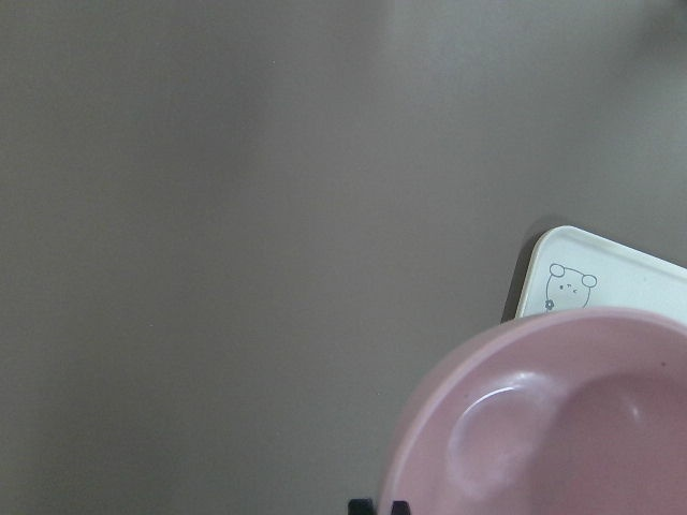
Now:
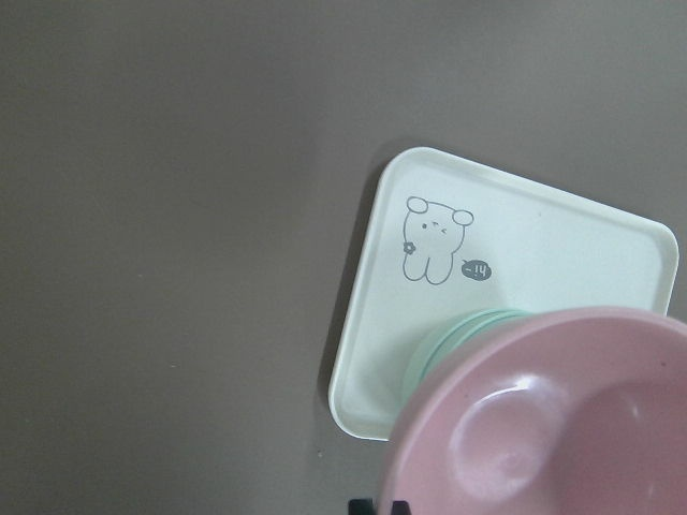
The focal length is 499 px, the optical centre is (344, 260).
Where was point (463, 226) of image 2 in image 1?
[589, 288]
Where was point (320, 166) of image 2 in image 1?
[490, 239]
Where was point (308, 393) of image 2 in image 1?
hidden
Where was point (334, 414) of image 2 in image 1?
hidden
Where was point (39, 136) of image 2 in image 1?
[303, 214]
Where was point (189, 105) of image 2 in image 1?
[405, 191]
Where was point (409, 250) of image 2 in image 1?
[549, 306]
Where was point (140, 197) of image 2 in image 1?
[366, 261]
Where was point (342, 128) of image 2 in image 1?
[508, 209]
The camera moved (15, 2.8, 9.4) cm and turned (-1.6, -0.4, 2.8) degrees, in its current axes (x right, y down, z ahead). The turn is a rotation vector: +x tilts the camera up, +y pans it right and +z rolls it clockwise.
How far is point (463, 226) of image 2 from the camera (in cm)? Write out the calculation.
Same point in image 1: (589, 288)
Lens distortion: small
Without the rotation = (589, 288) rotated by (1.6, 0.4, -2.8) degrees = (594, 262)
Shift in x = 594 - 463 = 131 px
Pixels from centre = 594 - 344 = 250 px
Depth = (focal length * move right - pixels from centre * move ahead) / shift = (499 * 15 - 250 * 9.4) / 131 = (7485 - 2350) / 131 = 5135 / 131 = 39.2 cm
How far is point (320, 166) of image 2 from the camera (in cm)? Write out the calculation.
Same point in image 1: (490, 239)
Lens distortion: small
Without the rotation = (490, 239) rotated by (1.6, 0.4, -2.8) degrees = (493, 218)
Shift in x = 493 - 320 = 173 px
Pixels from centre = 493 - 344 = 149 px
Depth = (focal length * move right - pixels from centre * move ahead) / shift = (499 * 15 - 149 * 9.4) / 173 = (7485 - 1400.6) / 173 = 6084.4 / 173 = 35.2 cm
